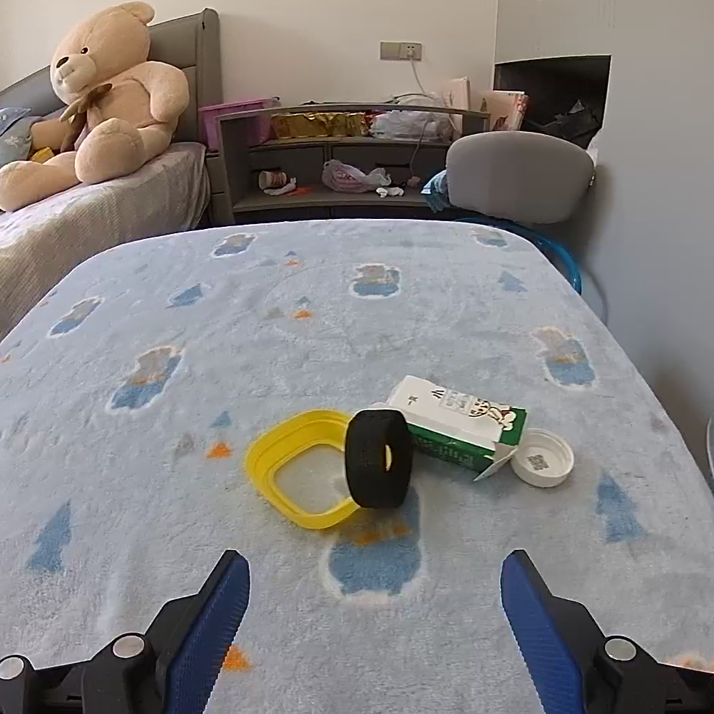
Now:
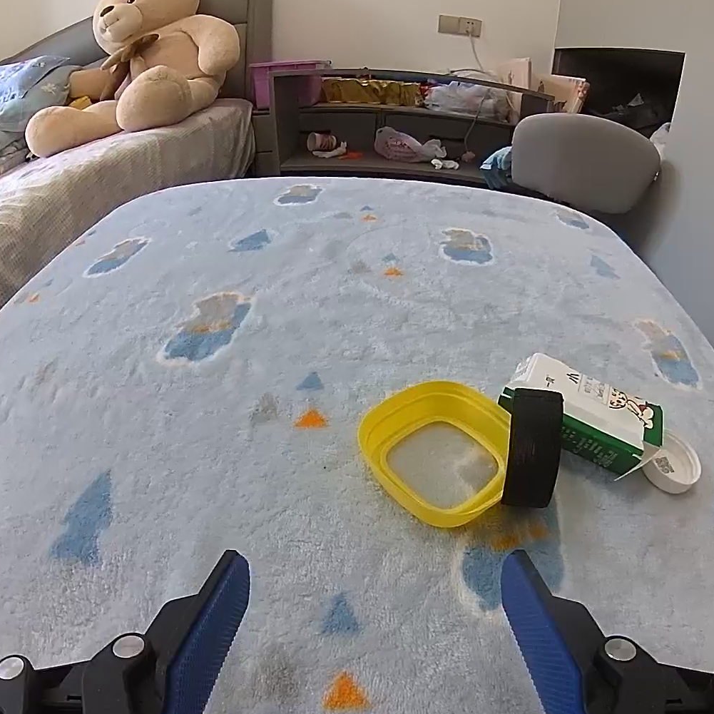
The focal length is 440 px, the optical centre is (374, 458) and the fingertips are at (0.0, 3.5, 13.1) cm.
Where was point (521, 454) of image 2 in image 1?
[362, 465]
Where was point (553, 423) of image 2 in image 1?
[396, 436]
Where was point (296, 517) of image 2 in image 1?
[202, 528]
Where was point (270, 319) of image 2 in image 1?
[195, 368]
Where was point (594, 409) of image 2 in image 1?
[451, 419]
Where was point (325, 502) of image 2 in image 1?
[225, 515]
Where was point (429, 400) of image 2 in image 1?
[310, 427]
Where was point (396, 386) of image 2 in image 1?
[289, 417]
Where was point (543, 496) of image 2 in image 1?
[394, 498]
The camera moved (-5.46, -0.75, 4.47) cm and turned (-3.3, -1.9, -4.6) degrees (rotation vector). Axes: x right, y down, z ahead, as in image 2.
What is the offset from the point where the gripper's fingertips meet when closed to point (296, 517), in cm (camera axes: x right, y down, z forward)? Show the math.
Same point in image 1: (202, 528)
Lens distortion: too large to triangulate
Estimated depth ≈ 18.3 cm
Right of the camera = (x - centre x) * depth / focal length = (296 - 374) * 18.3 / 440 = -3.2 cm
Down from the camera = (y - centre y) * depth / focal length = (517 - 458) * 18.3 / 440 = 2.5 cm
Offset = (right, down, depth) - fingertips = (-3.2, 2.5, 18.3) - (0.0, 3.5, 13.1) = (-3.2, -1.0, 5.2) cm
Between the fingers? no
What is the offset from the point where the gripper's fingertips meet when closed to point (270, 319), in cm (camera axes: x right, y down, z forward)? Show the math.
Same point in image 1: (195, 368)
Lens distortion: too large to triangulate
Estimated depth ≈ 27.6 cm
Right of the camera ≈ -6.9 cm
Down from the camera ≈ -9.2 cm
Offset = (right, down, depth) - fingertips = (-6.9, -9.2, 27.6) - (0.0, 3.5, 13.1) = (-6.9, -12.7, 14.5) cm
Between the fingers? no
